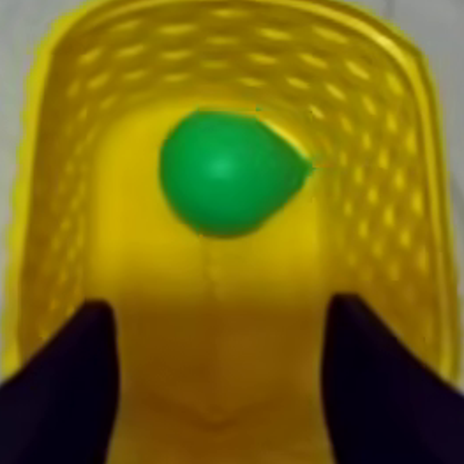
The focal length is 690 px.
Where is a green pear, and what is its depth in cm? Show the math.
Pixel: (232, 173)
Edge pixels: (175, 125), (272, 215)
Size in pixels = √((272 - 175)² + (215 - 125)²) = 132 px
True size ≈ 6.7 cm
Distance = focal length × true size / size in pixels = 690 × 6.7 / 132 = 35.0 cm
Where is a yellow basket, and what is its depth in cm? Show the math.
Pixel: (44, 182)
Edge pixels: (9, 233), (452, 233)
Size in pixels = 452 - 9 = 443 px
True size ≈ 17.5 cm
Distance = focal length × true size / size in pixels = 690 × 17.5 / 443 = 27.3 cm
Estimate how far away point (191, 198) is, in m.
0.335
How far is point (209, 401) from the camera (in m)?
0.328
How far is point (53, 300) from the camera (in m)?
0.276
